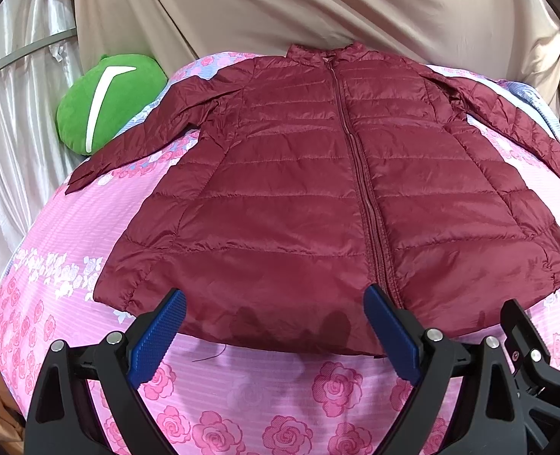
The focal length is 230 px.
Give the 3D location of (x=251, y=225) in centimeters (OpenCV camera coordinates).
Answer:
(-2.5, -0.1, 20.3)

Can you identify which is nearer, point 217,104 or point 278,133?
point 278,133

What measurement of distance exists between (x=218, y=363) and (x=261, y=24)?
0.66m

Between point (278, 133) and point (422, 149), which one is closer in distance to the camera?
point (422, 149)

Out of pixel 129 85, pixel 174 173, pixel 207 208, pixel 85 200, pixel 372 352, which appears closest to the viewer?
pixel 372 352

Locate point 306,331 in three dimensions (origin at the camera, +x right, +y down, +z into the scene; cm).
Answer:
(1.6, 6.3, 13.1)

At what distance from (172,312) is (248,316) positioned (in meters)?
0.06

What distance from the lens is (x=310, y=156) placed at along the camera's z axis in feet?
0.89

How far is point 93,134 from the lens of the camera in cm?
44.0

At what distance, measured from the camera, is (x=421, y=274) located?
0.472ft

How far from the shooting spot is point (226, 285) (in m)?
0.16

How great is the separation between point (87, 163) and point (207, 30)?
1.554 feet

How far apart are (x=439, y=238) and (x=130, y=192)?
0.42 m

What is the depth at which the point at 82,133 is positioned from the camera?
1.369 feet

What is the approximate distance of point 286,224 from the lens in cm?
20.0

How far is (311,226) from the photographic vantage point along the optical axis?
0.20 meters

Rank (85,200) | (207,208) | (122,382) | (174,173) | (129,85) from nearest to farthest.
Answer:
(122,382) → (207,208) → (174,173) → (85,200) → (129,85)

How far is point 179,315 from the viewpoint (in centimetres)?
10.5

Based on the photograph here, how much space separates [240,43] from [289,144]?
428 millimetres

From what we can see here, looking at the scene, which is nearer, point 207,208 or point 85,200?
point 207,208

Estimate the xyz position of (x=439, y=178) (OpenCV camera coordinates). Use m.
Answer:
(0.181, -0.054, 0.214)

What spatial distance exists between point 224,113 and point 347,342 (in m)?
0.42

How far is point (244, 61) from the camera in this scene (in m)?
0.47
